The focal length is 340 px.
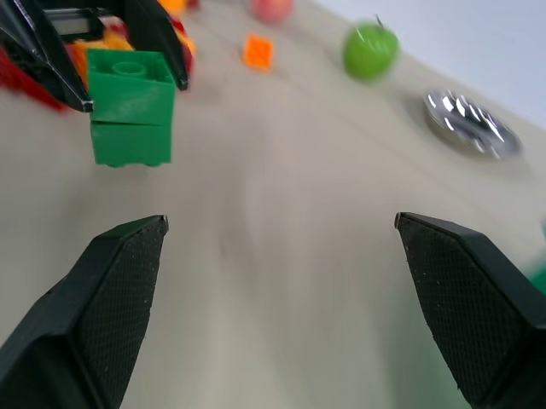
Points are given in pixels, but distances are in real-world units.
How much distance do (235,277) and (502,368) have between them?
15.4cm

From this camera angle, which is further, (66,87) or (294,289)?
(294,289)

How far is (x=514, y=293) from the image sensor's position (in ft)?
0.20

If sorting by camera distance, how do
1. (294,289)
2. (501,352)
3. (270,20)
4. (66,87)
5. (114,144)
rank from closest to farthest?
(501,352), (66,87), (114,144), (294,289), (270,20)

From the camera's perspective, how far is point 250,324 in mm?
183

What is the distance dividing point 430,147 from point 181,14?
381 mm

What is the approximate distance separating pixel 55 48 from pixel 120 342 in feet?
0.36

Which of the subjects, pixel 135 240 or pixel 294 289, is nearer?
pixel 135 240

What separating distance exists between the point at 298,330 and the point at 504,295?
0.14 metres

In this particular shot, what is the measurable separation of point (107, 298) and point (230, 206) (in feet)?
0.58

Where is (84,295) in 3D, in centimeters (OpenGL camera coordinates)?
(-3.3, -1.7, -6.0)

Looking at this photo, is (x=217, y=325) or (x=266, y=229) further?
(x=266, y=229)

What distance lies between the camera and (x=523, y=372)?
58 mm

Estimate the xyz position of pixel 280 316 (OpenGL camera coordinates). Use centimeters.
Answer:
(0.7, -6.5, -19.1)

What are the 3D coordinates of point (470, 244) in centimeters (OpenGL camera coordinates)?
(4.3, -0.9, -7.2)

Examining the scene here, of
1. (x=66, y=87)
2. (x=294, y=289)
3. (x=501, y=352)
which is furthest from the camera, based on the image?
(x=294, y=289)

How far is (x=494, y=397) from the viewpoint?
0.06 metres

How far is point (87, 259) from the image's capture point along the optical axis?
0.224 ft

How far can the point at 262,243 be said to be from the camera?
0.23 meters

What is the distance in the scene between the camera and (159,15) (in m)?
0.19

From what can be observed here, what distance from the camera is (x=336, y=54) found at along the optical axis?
542 millimetres

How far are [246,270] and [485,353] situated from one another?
0.15m

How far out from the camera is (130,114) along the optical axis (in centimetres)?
15.5
